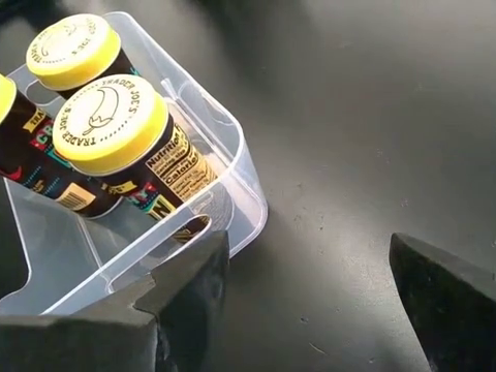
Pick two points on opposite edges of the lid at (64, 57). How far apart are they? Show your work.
Physical size: about 4.8 cm
Edge pixels: (39, 79), (107, 22)
Apparent size = sqrt((107 - 39)^2 + (79 - 22)^2) = 89 px
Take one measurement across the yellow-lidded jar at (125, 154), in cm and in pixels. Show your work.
Physical size: about 4.2 cm
Edge pixels: (100, 178), (169, 113)
Apparent size = sqrt((169 - 100)^2 + (178 - 113)^2) = 95 px
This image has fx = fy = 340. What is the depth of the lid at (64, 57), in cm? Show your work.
Depth = focal length * physical size / apparent size = 340 * 4.8 / 89 = 18.3 cm
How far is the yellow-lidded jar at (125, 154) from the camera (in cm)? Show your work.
Depth = focal length * physical size / apparent size = 340 * 4.2 / 95 = 15.0 cm
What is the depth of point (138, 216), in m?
0.257
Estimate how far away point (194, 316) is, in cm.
7.7
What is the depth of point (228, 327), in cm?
20.4
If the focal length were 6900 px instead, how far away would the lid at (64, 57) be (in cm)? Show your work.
Depth = focal length * physical size / apparent size = 6900 * 4.8 / 89 = 372.1 cm
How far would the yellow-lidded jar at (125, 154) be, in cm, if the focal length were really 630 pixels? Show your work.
Depth = focal length * physical size / apparent size = 630 * 4.2 / 95 = 27.9 cm
